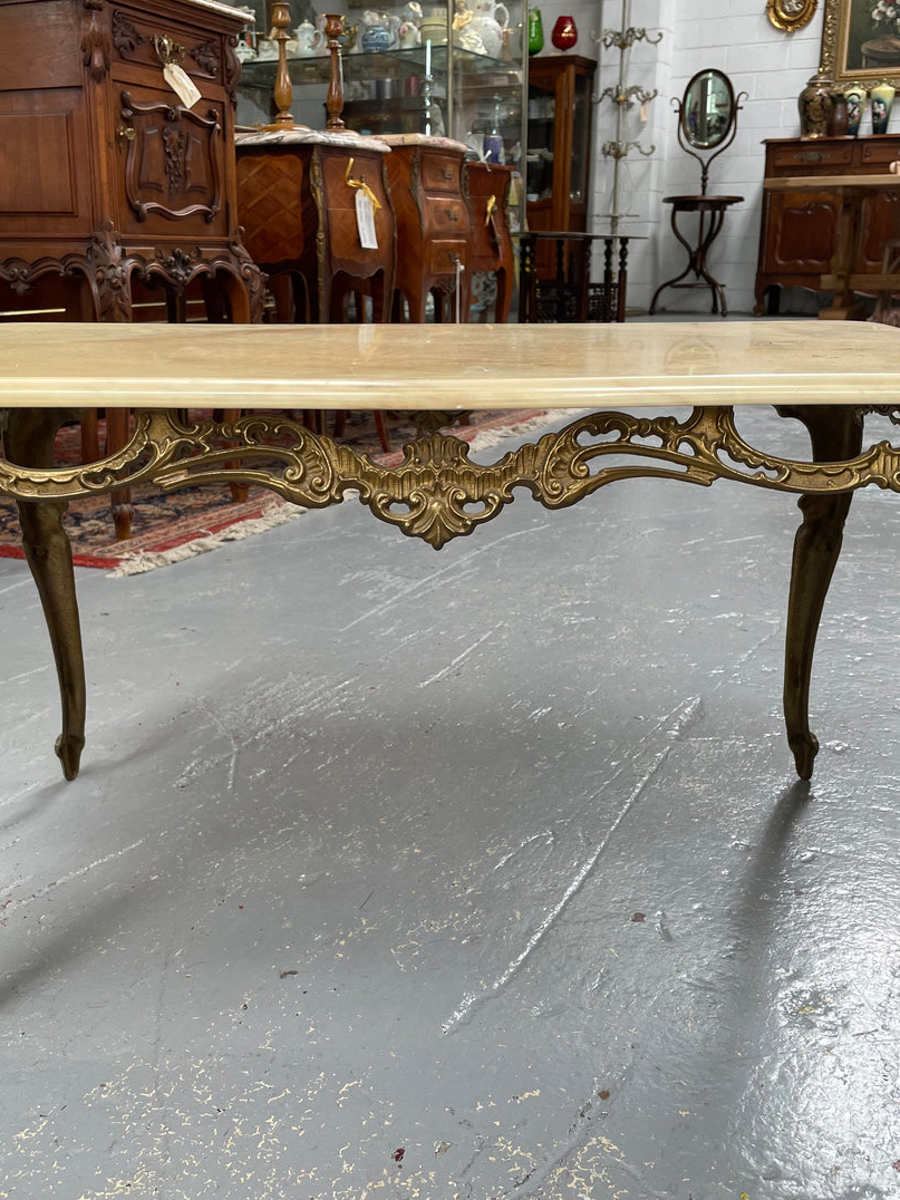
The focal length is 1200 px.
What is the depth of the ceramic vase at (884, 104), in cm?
845.3
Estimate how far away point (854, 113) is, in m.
8.484
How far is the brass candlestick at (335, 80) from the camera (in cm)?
390.2
